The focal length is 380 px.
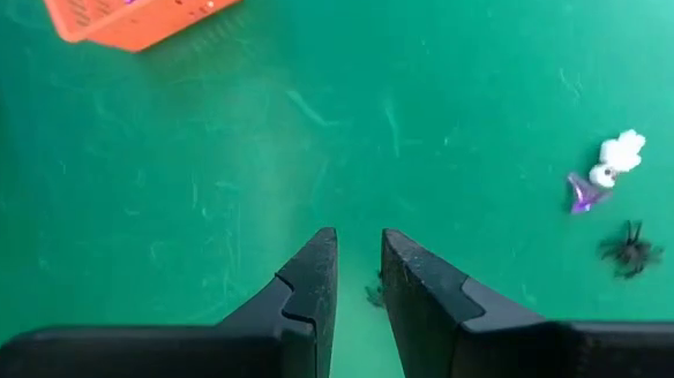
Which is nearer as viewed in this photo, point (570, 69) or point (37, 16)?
point (570, 69)

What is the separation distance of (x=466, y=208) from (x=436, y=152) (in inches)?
1.54

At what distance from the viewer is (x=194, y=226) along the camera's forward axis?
0.25 m

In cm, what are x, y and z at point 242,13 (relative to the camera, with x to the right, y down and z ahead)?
(-6.4, -12.0, 25.3)

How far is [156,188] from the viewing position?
0.25 metres

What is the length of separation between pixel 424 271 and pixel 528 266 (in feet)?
0.60

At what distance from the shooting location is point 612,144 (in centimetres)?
22.3

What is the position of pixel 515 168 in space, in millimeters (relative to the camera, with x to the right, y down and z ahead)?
(110, -13, 233)

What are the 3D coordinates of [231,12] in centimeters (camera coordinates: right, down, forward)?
(-7.2, -12.1, 25.3)

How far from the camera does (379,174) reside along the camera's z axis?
24.0 centimetres

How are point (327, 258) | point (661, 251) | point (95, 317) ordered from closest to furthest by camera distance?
point (327, 258) → point (661, 251) → point (95, 317)

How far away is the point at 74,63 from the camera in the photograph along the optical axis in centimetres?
26.1

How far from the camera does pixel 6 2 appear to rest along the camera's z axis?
0.27 metres

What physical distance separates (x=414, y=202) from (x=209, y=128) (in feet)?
0.47

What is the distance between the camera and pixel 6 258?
0.26m

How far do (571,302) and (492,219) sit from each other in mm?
68

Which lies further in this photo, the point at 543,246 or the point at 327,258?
the point at 543,246

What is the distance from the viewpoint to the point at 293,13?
250 millimetres

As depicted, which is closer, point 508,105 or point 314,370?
point 314,370

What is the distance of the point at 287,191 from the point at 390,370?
12.9 cm

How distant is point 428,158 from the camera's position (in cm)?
23.8

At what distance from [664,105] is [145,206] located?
333 mm

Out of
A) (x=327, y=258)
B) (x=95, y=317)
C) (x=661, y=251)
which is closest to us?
(x=327, y=258)
